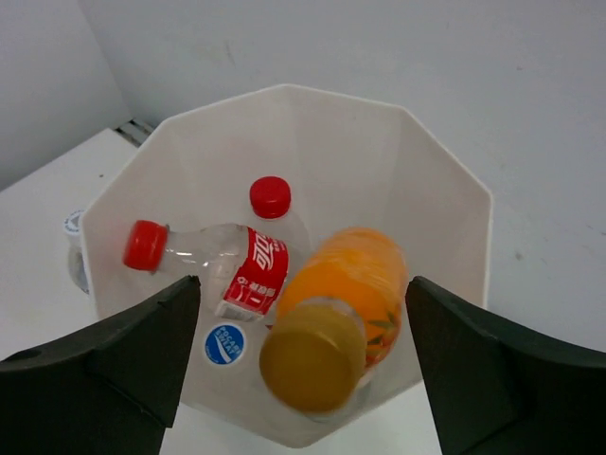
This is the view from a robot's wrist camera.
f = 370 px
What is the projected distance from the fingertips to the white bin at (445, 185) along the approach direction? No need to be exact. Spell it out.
four inches
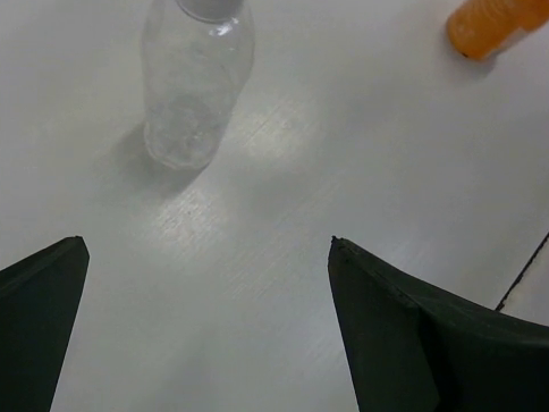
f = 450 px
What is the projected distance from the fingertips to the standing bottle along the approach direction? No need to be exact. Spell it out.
four inches
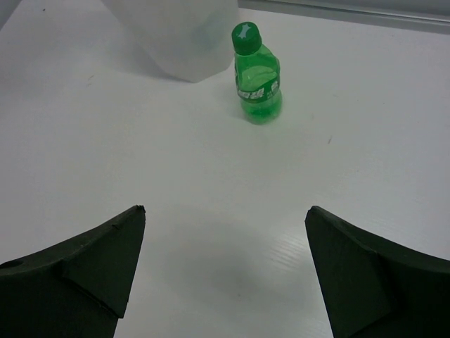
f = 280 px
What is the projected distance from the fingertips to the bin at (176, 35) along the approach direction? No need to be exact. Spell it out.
twelve inches
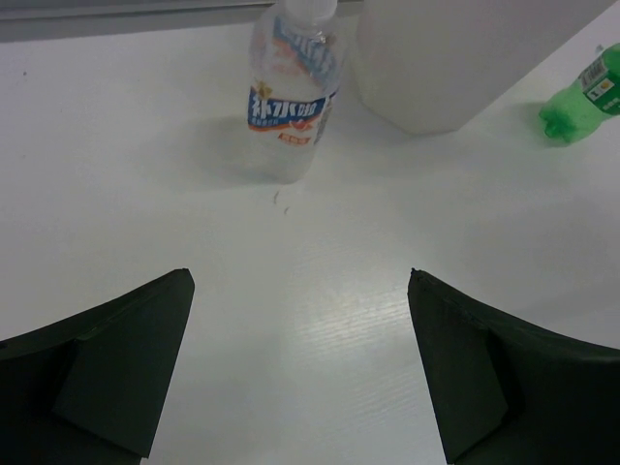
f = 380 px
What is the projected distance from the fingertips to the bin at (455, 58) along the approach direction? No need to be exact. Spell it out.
nine inches
